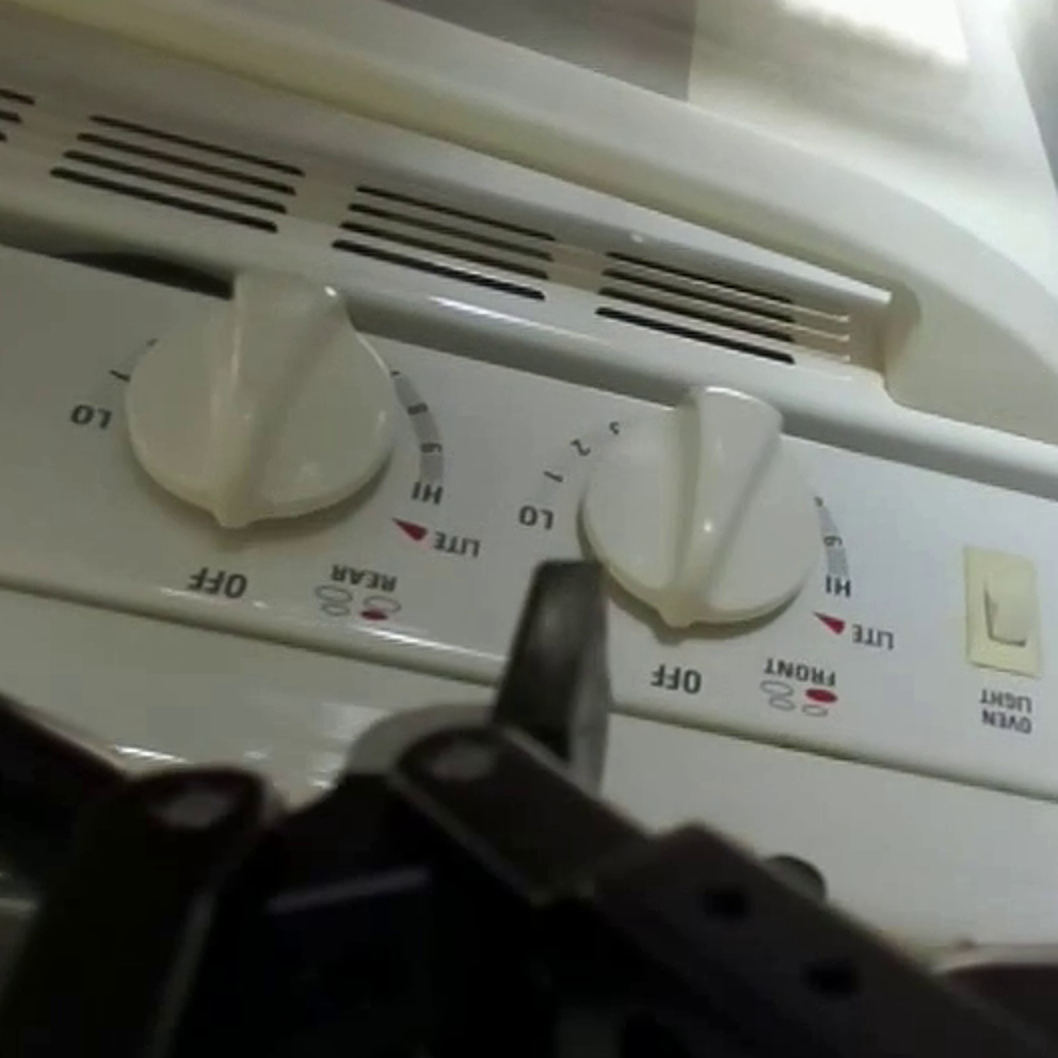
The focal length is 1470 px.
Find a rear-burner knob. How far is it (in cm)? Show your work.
Position in the image: (263, 407)
Endpoints: (165, 491), (361, 335)
Size in the image = √((361 − 165)² + (491 − 335)²) = 251 px
Real size ≈ 5.0 cm
Distance = focal length × real size / size in the image = 1470 × 5.0 / 251 = 29.3 cm
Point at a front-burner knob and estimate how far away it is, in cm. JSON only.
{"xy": [701, 515], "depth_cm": 29.4}
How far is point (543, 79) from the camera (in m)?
0.343
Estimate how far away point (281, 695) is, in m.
0.257
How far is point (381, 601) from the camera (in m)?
0.273
